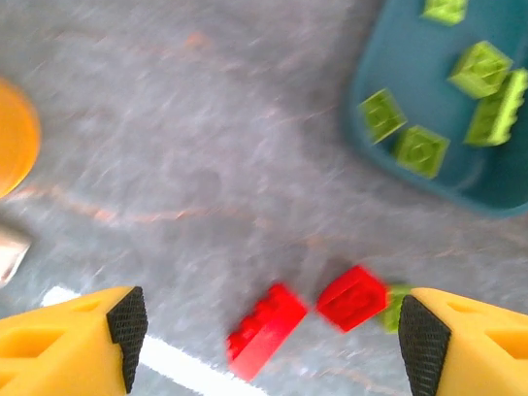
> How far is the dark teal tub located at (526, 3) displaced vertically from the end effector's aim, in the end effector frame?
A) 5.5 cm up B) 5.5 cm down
A) 5.5 cm up
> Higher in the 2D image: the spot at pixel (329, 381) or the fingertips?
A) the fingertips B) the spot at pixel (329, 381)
A) the fingertips
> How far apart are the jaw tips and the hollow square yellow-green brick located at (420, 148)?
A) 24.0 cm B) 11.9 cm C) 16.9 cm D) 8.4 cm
A) 24.0 cm
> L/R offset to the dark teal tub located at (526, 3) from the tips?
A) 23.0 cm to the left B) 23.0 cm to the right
B) 23.0 cm to the right
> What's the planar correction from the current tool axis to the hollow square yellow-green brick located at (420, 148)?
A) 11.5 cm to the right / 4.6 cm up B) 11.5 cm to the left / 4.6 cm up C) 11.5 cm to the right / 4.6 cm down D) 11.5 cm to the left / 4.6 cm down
C) 11.5 cm to the right / 4.6 cm down
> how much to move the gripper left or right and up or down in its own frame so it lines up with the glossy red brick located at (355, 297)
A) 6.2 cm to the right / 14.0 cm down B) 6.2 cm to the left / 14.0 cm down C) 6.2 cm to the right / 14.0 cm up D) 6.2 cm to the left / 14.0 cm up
A) 6.2 cm to the right / 14.0 cm down
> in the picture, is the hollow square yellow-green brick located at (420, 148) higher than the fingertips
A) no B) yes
B) yes
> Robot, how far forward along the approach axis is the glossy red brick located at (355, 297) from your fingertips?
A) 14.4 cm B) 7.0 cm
A) 14.4 cm
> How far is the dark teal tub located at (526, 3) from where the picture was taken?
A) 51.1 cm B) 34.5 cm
B) 34.5 cm
